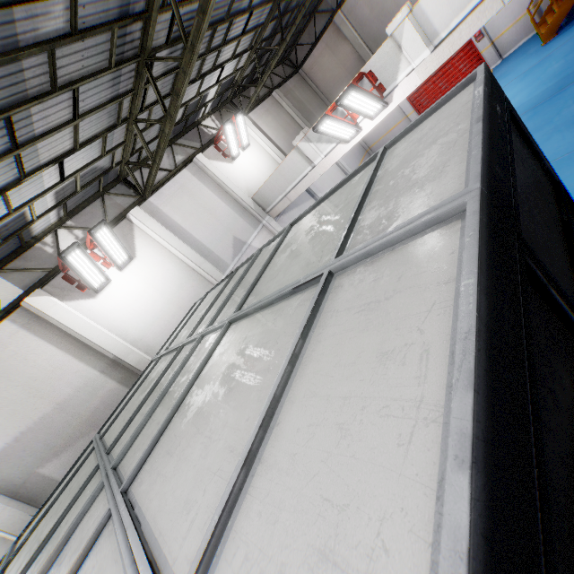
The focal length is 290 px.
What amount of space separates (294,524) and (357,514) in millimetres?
277

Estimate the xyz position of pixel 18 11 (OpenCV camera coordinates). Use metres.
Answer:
(-3.68, -3.78, 3.93)

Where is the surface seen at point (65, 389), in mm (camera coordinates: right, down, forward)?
(-5991, 2783, 7777)

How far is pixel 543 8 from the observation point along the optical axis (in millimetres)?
13289

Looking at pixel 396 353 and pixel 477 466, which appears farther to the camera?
pixel 396 353

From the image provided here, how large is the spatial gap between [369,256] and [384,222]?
347mm

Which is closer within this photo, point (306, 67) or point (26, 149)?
point (26, 149)

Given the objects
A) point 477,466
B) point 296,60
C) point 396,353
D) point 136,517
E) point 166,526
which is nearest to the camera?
point 477,466

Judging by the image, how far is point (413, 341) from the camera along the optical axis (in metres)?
1.12

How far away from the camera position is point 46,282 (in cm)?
822

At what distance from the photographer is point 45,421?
7.37m

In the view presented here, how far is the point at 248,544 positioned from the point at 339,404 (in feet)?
2.05

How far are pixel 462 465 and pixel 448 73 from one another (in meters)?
21.9

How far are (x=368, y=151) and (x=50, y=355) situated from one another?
21598 mm

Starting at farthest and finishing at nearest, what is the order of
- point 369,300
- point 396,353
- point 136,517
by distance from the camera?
1. point 136,517
2. point 369,300
3. point 396,353

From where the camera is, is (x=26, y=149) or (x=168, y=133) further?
(x=168, y=133)

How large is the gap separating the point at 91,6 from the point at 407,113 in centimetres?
1852

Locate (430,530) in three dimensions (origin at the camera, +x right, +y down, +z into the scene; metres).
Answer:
(0.35, 0.59, 0.69)

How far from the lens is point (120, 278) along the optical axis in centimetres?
934

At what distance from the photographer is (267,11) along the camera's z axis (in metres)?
11.1

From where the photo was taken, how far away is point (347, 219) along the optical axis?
2729 millimetres

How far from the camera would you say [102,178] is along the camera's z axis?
9242mm

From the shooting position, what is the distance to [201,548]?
121cm
